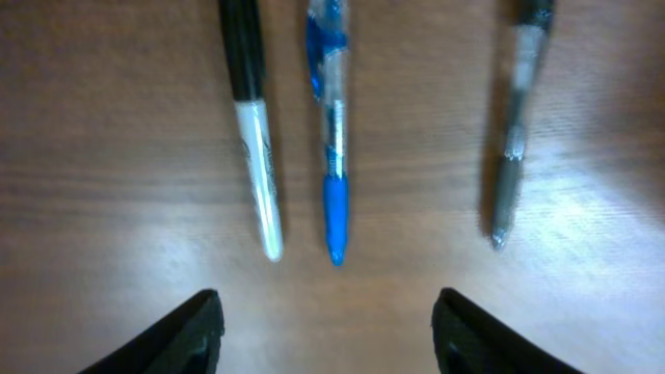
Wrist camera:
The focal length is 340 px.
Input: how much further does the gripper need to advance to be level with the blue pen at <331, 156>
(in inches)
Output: Around 2.8 in forward.
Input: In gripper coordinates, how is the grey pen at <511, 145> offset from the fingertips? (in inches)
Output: You'd move 3.2 in to the right, 0.9 in up and 2.9 in forward.
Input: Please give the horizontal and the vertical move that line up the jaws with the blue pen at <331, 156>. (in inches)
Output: 0.0 in to the right and 0.7 in up to line up with the blue pen at <331, 156>.
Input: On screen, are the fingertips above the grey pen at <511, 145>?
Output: No.
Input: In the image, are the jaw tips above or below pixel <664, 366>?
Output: The jaw tips appear above pixel <664, 366> in the image.
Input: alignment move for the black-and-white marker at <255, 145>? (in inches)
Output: You'd go 1.3 in to the left and 1.0 in up.
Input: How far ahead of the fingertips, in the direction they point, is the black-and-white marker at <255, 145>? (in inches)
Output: 2.6 in.
